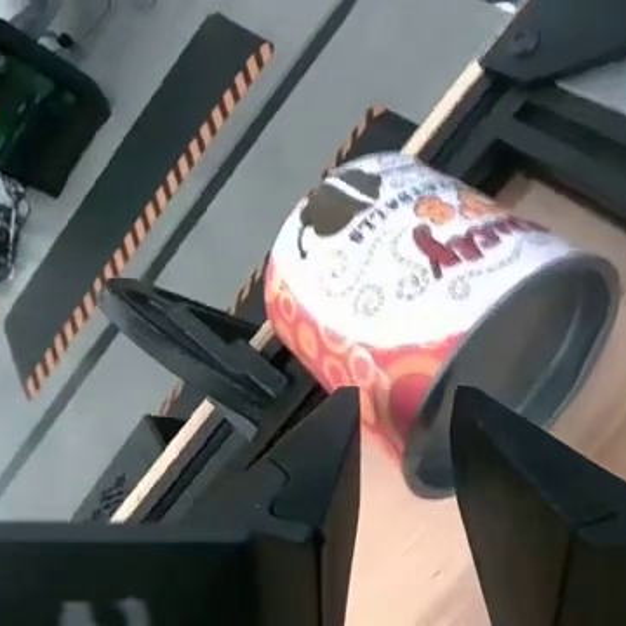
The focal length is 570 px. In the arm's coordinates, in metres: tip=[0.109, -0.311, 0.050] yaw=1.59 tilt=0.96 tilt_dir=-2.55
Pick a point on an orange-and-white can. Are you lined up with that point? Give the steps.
Orange-and-white can: pixel (425, 298)
Going straight down, the gripper lands at: (410, 416)
Error right in the picture ≈ 0.011 m
Error up in the picture ≈ 0.019 m
Picture right, in the arm's axes = (cos(yaw), sin(yaw)) = (cos(1.59), sin(1.59)) = (-0.019, 1.000)
Picture up, in the arm's axes = (-sin(yaw), cos(yaw)) = (-1.000, -0.019)
Move = error right × picture right + error up × picture up = 0.011 × (-0.019, 1.000) + 0.019 × (-1.000, -0.019) = (-0.019, 0.011) m
Goal = tip + move = (0.109, -0.311) + (-0.019, 0.011) = (0.090, -0.300) m
Length of the move = √((-0.019)² + 0.011²) = 0.022 m
Lined up (within 0.02 m)? 0.022 ≥ 0.02, so no
